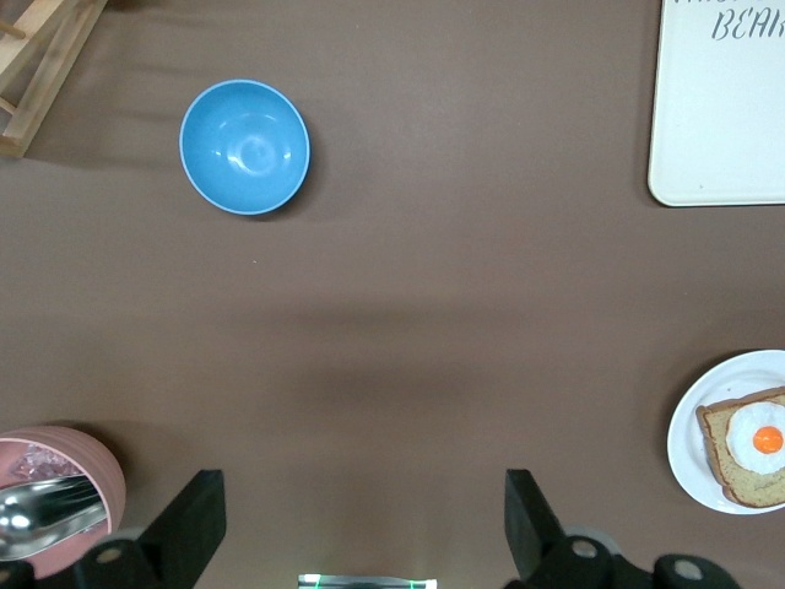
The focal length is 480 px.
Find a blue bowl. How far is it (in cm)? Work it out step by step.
Location: (244, 146)
Edge pixels: (244, 80), (244, 215)
Span in pixels = 215 - 80 = 135 px
Real span ~ 13.9 cm
Distance from the camera = focal length * real span / span in pixels = 480 * 13.9 / 135 = 49.4 cm
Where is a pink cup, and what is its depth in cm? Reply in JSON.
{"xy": [103, 469], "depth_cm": 56.1}
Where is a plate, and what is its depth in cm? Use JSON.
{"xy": [692, 460], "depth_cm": 60.4}
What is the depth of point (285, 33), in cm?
51.8
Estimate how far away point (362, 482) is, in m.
0.63
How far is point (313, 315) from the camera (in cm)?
58.3
